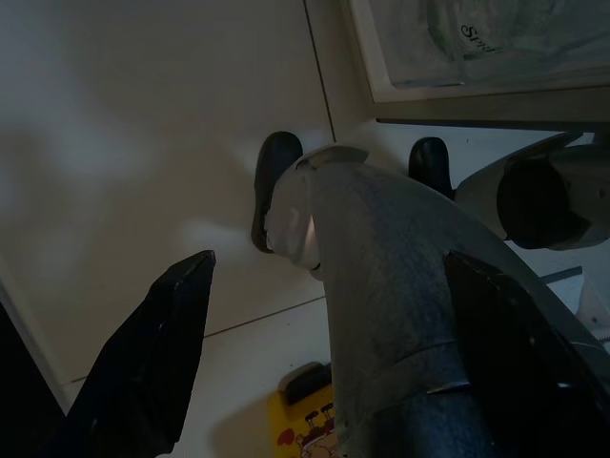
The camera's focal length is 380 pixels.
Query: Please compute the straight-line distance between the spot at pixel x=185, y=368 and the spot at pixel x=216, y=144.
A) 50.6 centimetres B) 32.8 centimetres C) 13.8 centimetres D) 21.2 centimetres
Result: A) 50.6 centimetres
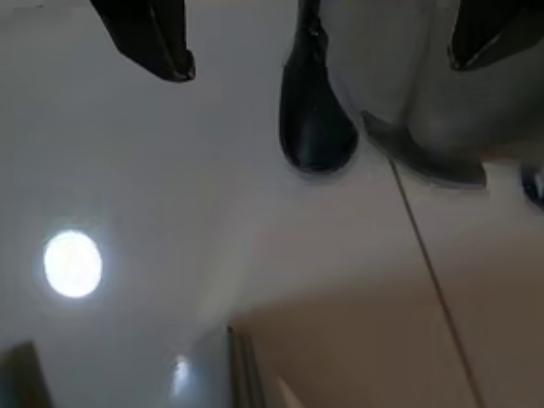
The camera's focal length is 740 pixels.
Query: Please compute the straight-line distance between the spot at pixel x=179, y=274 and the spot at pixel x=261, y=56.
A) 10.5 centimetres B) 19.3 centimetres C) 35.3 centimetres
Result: B) 19.3 centimetres
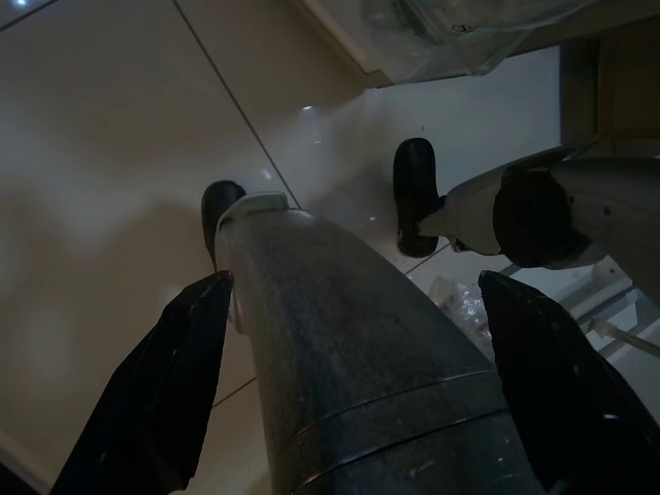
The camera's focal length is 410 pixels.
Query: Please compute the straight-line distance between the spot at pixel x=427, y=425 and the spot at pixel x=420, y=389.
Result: 0.9 centimetres
